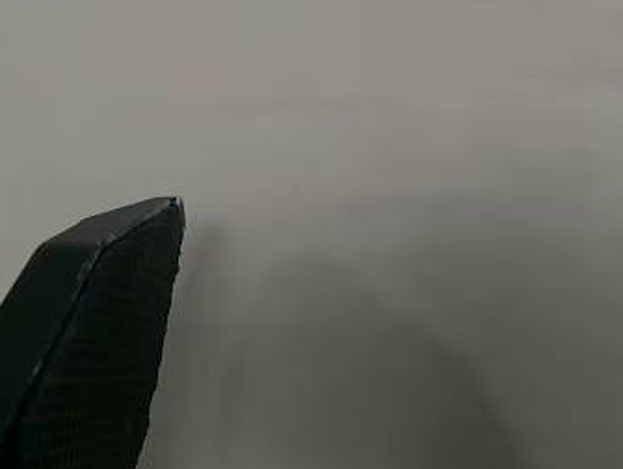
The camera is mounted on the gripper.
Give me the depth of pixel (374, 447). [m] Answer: 0.097 metres
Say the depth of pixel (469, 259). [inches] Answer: 4.3 inches
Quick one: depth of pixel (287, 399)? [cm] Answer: 10.2 centimetres
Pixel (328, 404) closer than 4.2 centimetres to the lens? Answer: nope
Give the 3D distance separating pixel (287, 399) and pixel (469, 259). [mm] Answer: 33 millimetres
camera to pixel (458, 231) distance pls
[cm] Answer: 11.1 centimetres
